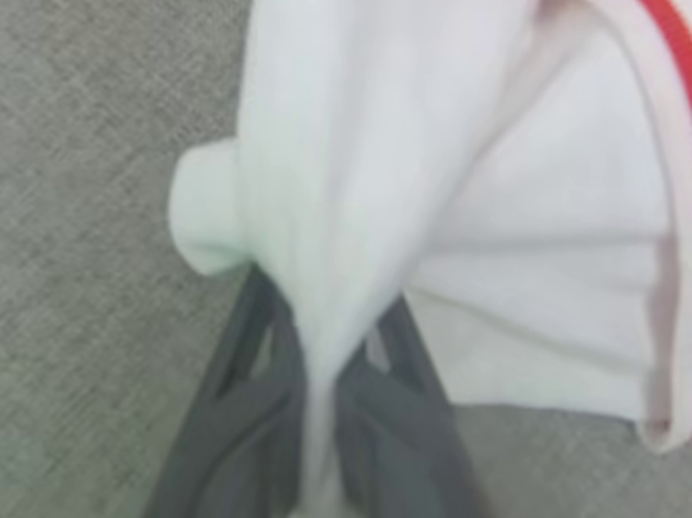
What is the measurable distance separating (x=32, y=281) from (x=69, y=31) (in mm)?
43

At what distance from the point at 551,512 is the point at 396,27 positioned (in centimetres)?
7.5

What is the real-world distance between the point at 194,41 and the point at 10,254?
45mm

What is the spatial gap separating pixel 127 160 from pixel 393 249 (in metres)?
0.060

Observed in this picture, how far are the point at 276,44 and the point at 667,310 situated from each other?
0.202ft

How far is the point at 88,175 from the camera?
131 mm

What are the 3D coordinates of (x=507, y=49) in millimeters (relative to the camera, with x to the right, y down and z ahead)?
(20, -27, 104)

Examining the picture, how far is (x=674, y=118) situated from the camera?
0.099 metres

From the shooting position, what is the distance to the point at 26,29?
0.449 ft

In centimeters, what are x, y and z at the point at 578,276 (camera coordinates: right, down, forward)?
(3.0, 0.2, 10.8)

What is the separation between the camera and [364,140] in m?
0.093

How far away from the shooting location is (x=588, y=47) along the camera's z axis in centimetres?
10.0

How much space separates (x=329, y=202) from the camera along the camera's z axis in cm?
8.9

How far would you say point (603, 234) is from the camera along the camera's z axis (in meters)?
0.103

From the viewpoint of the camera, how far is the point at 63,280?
127 mm

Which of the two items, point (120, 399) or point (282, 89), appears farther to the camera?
point (120, 399)

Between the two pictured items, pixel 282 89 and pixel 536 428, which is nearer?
pixel 282 89

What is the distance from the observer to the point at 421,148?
3.70 inches

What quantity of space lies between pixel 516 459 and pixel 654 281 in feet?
0.118

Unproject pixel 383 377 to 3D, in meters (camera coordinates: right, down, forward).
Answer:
(0.004, 0.012, 0.082)
